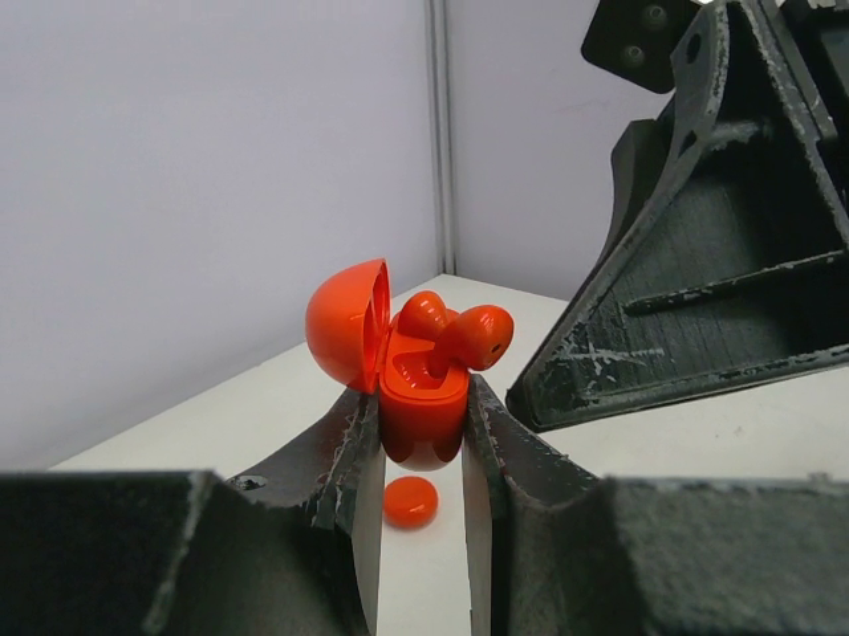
Q: I want the one farther from the camera, the tiny red earbud at (475,338) or the red disc at (411,500). Tell me briefly.
A: That would be the red disc.
Q: Find the true width of the tiny red earbud at (475,338). Tell me briefly.
A: About 0.018 meters.
Q: From the red disc at (411,500), how far is the tiny red earbud at (475,338)? Tell me briefly.
A: Somewhere around 0.351 meters.
